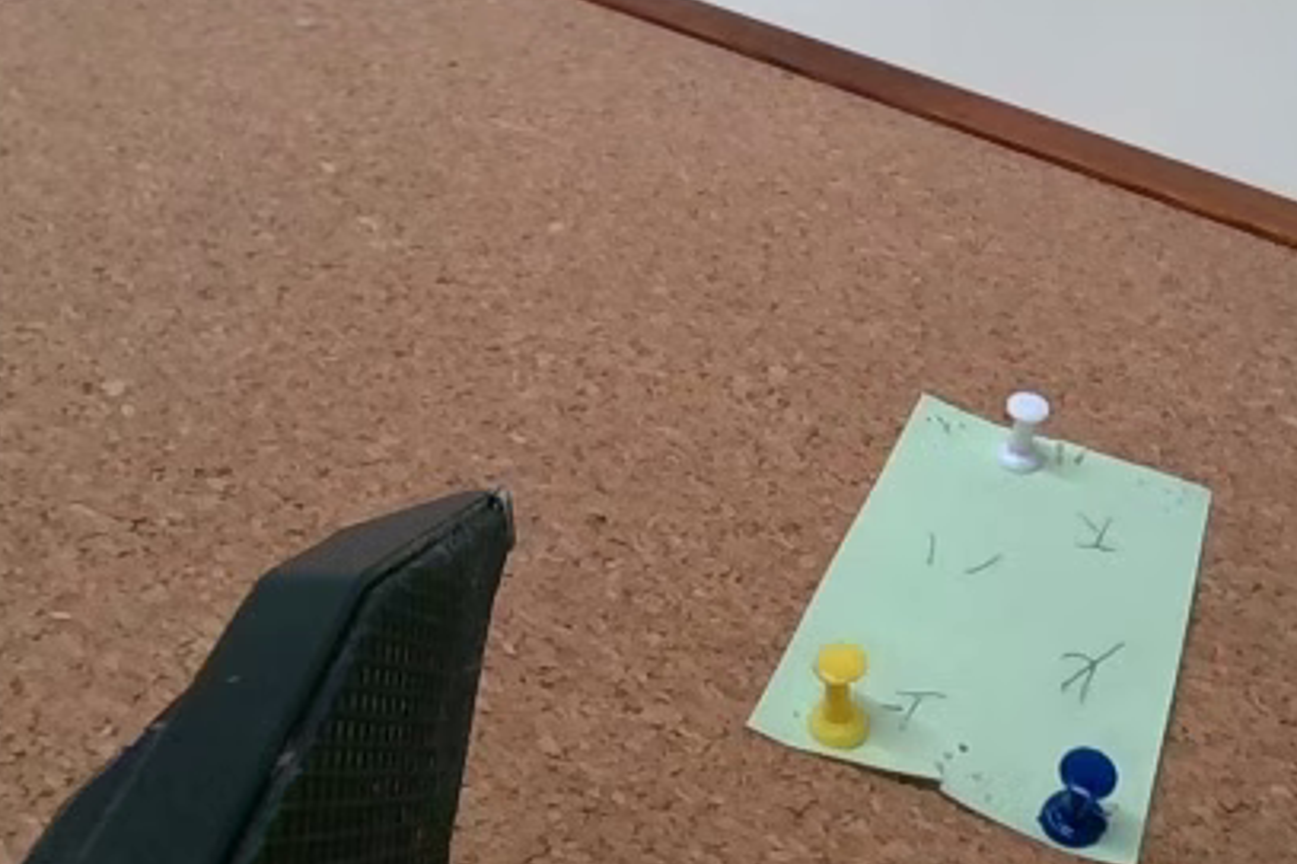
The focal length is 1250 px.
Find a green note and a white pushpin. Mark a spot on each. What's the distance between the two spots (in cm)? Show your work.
Green note: pixel (1014, 604), depth ≈ 18.1 cm
White pushpin: pixel (1027, 412), depth ≈ 19.9 cm
Gap across the image ≈ 2.8 cm
Depth gap = 19.9 − 18.1 = 1.8 cm
Straight-line distance = √(gap across the image² + depth gap²) = √(2.8² + 1.8²) = 3.3 cm
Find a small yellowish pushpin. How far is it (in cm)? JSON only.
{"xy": [836, 718], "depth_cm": 16.0}
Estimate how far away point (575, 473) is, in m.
0.20
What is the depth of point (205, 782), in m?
0.06
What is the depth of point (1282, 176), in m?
0.32
